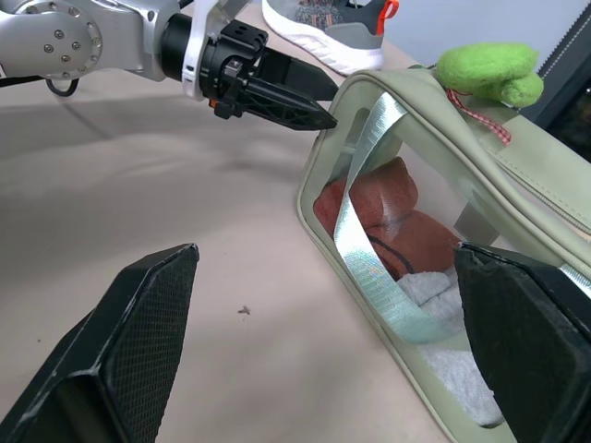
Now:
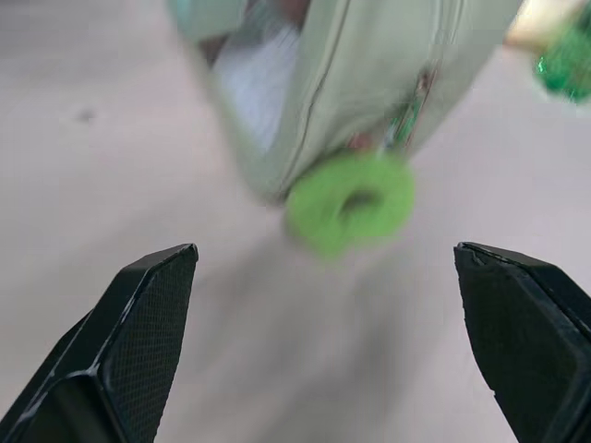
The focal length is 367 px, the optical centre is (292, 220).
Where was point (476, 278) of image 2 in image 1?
on the gripper
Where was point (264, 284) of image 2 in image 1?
out of view
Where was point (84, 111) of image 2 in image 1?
[243, 308]
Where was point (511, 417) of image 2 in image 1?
on the gripper
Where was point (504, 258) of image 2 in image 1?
on the gripper
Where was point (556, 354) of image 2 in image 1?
on the gripper
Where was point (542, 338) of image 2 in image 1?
on the gripper
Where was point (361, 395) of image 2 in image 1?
out of view
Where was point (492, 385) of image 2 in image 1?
on the gripper
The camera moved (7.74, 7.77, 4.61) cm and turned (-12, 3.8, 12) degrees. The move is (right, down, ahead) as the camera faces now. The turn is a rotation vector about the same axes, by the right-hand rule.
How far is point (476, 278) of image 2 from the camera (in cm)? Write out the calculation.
In image 1: it moves with the camera, so can't triangulate
Estimated depth: about 8.9 cm
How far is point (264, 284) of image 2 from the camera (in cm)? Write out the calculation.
In image 1: out of view, so can't triangulate
Estimated depth: about 15.6 cm
